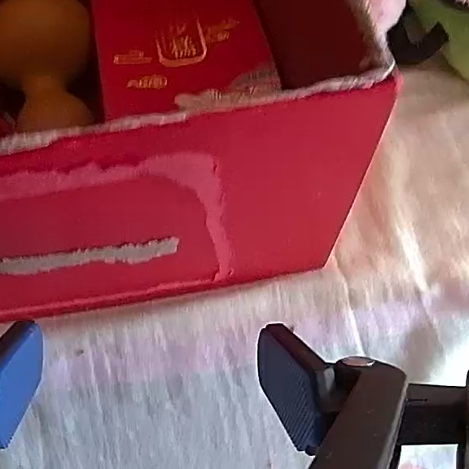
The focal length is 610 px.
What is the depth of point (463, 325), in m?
0.247
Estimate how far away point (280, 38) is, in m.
0.269
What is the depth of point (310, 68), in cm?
23.2
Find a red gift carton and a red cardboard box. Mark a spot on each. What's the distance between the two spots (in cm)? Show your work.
Red gift carton: at (177, 25), depth ≈ 29.0 cm
Red cardboard box: at (177, 202), depth ≈ 19.2 cm
Offset in the image plane ≈ 8.3 cm
Depth offset = 29.0 − 19.2 = 9.8 cm
Distance = √(offset in the image plane² + depth offset²) = √(8.3² + 9.8²) = 12.8 cm
